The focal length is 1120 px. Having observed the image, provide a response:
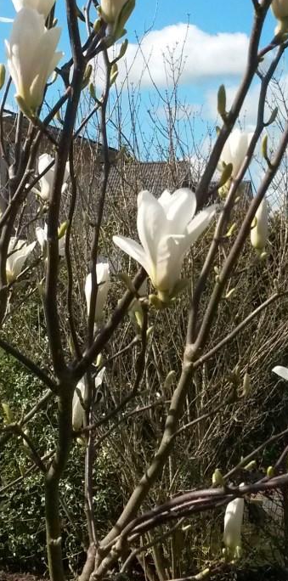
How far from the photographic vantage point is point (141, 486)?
1302mm

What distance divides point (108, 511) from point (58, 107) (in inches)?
215

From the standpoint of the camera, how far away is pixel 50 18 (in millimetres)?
1369

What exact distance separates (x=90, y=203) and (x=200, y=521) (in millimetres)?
1922

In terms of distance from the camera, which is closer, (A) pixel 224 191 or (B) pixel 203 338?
(B) pixel 203 338

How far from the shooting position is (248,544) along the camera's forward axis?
21.6 ft

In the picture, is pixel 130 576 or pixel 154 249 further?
pixel 130 576

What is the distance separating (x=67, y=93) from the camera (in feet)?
3.81

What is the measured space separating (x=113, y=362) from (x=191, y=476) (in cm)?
71

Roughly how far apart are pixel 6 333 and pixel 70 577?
4.86ft

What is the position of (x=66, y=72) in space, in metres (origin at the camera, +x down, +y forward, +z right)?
(-0.30, 1.50, -0.11)

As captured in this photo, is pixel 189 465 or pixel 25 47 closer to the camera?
pixel 25 47

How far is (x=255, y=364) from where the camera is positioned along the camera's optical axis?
6.04 meters

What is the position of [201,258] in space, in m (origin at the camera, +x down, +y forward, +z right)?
(-0.15, 5.09, 0.26)

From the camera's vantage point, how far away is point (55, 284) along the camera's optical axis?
1.11m

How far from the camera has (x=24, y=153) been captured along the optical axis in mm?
1668

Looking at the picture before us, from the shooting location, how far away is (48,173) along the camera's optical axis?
2.31 meters

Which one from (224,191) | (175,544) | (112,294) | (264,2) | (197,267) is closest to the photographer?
(264,2)

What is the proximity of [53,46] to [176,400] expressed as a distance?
412 mm

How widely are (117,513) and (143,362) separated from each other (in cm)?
522

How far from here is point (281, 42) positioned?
126 cm

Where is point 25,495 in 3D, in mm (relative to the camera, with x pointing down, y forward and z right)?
(1150, 6482, -668)

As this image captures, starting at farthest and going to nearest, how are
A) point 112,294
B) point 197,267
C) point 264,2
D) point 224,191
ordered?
point 197,267 → point 112,294 → point 224,191 → point 264,2
